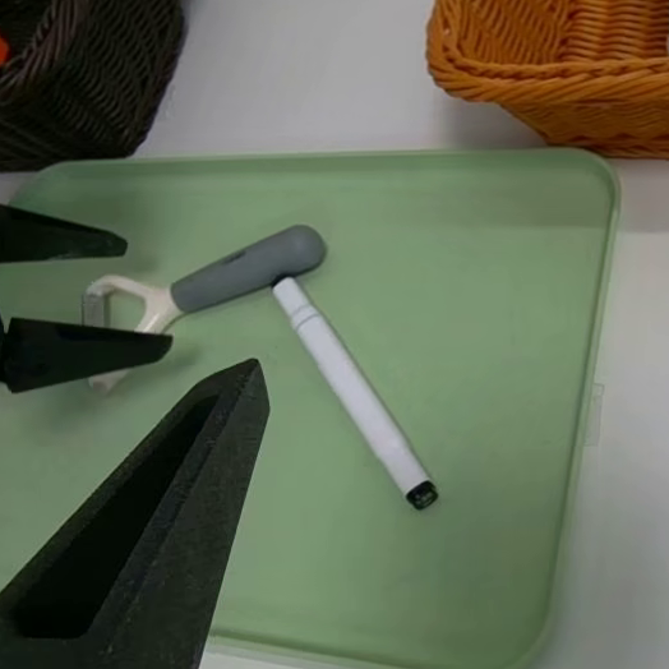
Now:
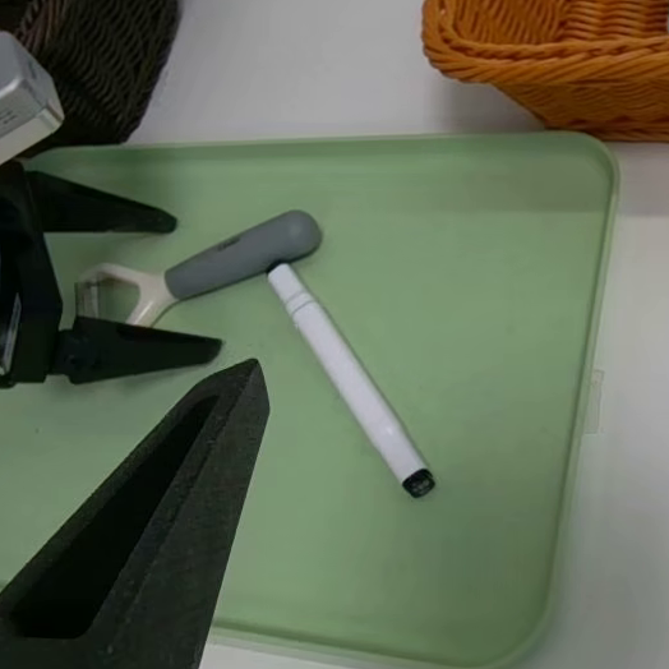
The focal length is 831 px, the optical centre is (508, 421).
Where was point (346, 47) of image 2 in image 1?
[350, 63]
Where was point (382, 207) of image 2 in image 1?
[386, 221]
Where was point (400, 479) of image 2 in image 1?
[403, 491]
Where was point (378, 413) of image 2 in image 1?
[382, 425]
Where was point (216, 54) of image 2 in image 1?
[222, 69]
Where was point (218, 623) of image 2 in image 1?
[219, 630]
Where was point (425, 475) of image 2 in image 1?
[429, 487]
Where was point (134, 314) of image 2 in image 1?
[141, 326]
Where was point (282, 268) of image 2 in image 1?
[287, 282]
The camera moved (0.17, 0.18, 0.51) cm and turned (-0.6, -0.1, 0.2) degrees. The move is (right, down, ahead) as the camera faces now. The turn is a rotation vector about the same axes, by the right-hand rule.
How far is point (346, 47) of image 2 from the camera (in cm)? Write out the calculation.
Same point in image 1: (350, 63)
Lens distortion: small
Without the rotation = (350, 63) rotated by (0.6, 0.1, -0.2) degrees = (350, 53)
Parallax in y = 53 - 47 = 6 px, too small to triangulate
Estimated depth ≈ 50.8 cm
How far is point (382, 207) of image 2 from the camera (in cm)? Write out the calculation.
Same point in image 1: (386, 221)
Lens distortion: small
Without the rotation = (386, 221) rotated by (0.6, 0.1, -0.2) degrees = (386, 212)
Parallax in y = 212 - 207 = 5 px, too small to triangulate
Estimated depth ≈ 44.2 cm
